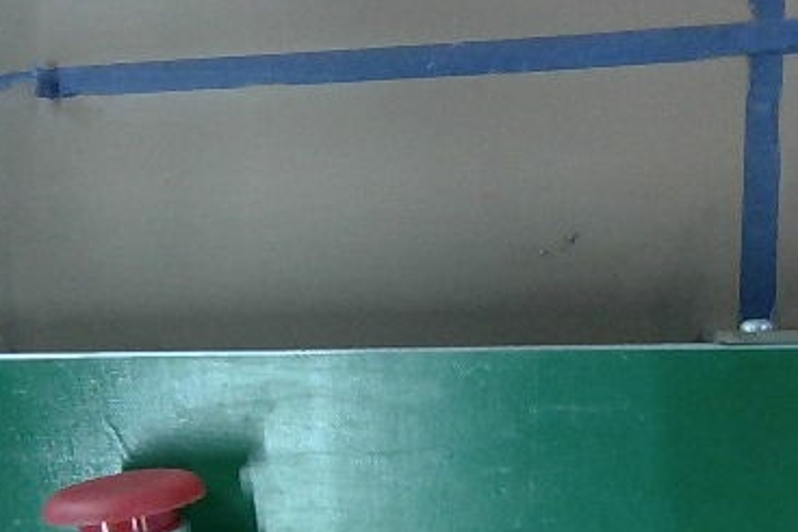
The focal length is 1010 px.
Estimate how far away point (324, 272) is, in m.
0.330
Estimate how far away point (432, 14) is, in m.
0.316
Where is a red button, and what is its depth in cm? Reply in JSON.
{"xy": [135, 504], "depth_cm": 25.5}
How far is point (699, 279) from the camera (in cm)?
30.2
